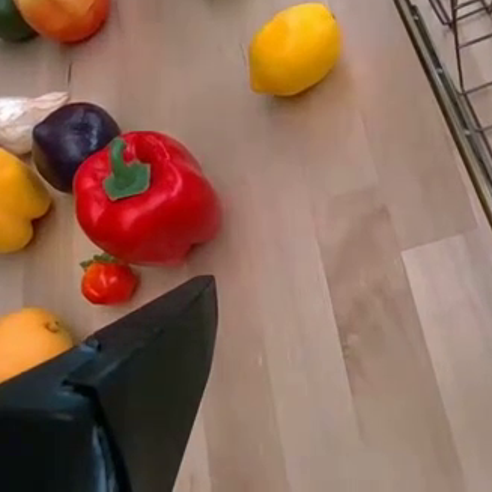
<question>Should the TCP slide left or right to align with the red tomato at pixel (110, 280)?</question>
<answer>left</answer>
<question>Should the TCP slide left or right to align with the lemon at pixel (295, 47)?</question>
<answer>left</answer>
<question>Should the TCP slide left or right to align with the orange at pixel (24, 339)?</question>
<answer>left</answer>
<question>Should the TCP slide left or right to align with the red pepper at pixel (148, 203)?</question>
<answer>left</answer>
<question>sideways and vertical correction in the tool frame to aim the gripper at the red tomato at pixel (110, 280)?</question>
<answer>14 cm left, 9 cm down</answer>
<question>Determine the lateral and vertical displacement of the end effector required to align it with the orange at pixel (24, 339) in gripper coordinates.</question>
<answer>19 cm left, 12 cm down</answer>
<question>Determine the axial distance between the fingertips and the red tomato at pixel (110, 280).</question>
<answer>19 cm</answer>
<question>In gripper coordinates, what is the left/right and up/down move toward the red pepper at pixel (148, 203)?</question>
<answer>10 cm left, 3 cm down</answer>
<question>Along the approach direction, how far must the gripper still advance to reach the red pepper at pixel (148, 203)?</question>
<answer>16 cm</answer>
